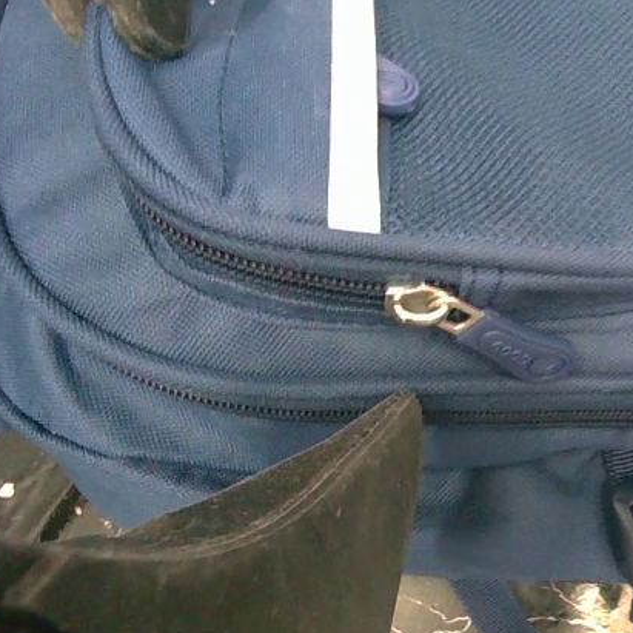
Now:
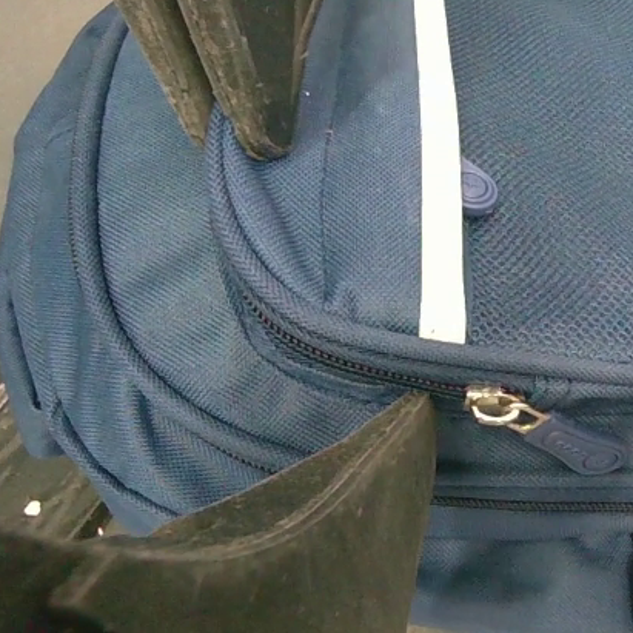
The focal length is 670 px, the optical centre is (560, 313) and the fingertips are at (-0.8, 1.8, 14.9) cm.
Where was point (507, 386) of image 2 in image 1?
[432, 278]
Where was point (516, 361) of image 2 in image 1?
[439, 250]
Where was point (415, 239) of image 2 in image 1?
[323, 131]
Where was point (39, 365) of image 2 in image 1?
out of view
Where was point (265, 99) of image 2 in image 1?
out of view
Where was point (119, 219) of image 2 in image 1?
[11, 143]
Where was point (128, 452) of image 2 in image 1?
[50, 395]
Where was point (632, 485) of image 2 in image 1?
[586, 391]
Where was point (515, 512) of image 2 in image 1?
[456, 431]
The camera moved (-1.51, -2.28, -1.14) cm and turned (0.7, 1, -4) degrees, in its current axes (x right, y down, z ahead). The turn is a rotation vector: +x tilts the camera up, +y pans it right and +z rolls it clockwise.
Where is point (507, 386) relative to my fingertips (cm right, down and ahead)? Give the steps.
Match in image 1: (432, 278)
Lens distortion: small
Without the rotation = (432, 278) rotated by (-0.7, -1, 4) degrees = (422, 277)
Parallax in y = 277 - 386 = -109 px
Pixels from centre = 277 - 313 = -36 px
Depth = (focal length · move down - pixels from centre · move ahead) / parallax = (670 · (-2.28) - (-36) · (-1.14)) / (-109) = (-1527.6 - 41.04) / (-109) = -1568.64 / (-109) = 14.4 cm
Right of the camera = (x - centre x) · depth / focal length = (507 - 560) · 14.4 / 670 = -1.1 cm
Down from the camera = (y - centre y) · depth / focal length = (386 - 313) · 14.4 / 670 = 1.6 cm
From the fingertips = (right, down, depth) - fingertips = (-1.1, 1.6, 14.4) - (-0.8, 1.8, 14.9) = (-0.3, -0.2, -0.5) cm
Between the fingers? yes
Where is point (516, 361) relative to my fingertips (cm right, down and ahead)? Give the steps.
Match in image 1: (439, 250)
Lens distortion: small
Without the rotation = (439, 250) rotated by (-0.7, -1, 4) degrees = (431, 249)
Parallax in y = 249 - 361 = -112 px
Pixels from centre = 249 - 313 = -64 px
Depth = (focal length · move down - pixels from centre · move ahead) / parallax = (670 · (-2.28) - (-64) · (-1.14)) / (-112) = (-1527.6 - 72.96) / (-112) = -1600.56 / (-112) = 14.3 cm
Right of the camera = (x - centre x) · depth / focal length = (516 - 560) · 14.3 / 670 = -0.9 cm
Down from the camera = (y - centre y) · depth / focal length = (361 - 313) · 14.3 / 670 = 1.0 cm
From the fingertips = (right, down, depth) - fingertips = (-0.9, 1.0, 14.3) - (-0.8, 1.8, 14.9) = (-0.1, -0.8, -0.6) cm
Between the fingers? yes
